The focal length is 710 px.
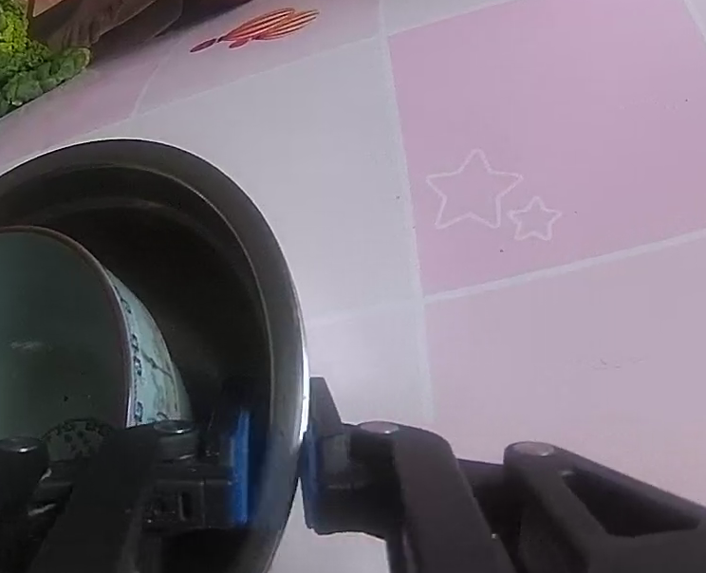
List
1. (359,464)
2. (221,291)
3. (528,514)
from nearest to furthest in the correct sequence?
(528,514) → (359,464) → (221,291)

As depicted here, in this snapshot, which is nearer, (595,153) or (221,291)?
(221,291)

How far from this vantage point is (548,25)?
0.213 metres

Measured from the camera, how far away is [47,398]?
6.73 inches

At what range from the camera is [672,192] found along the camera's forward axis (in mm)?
174

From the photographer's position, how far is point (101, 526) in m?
0.069

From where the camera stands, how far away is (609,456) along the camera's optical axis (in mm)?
151

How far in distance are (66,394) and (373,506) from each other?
105 mm

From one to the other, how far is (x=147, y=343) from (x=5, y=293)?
5.5cm

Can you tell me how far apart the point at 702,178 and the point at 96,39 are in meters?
0.372

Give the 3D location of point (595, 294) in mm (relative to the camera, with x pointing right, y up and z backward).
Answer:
(60, -3, -170)

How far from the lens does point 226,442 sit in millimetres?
111

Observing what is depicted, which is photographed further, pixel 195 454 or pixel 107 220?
pixel 107 220

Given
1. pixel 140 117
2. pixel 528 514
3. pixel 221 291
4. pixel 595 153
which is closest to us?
pixel 528 514

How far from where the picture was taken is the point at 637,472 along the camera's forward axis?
147 mm

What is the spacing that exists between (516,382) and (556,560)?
9.8 cm

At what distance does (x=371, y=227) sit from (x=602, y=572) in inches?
5.83

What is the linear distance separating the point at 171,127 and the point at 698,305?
18.9cm

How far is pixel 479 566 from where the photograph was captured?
66mm

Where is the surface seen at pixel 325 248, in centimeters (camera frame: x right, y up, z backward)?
(-0.8, 1.1, -20.4)

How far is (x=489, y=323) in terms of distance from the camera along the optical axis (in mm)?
177

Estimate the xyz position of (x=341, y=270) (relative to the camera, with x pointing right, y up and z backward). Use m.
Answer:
(-0.003, 0.004, -0.199)

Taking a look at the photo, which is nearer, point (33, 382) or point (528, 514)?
point (528, 514)
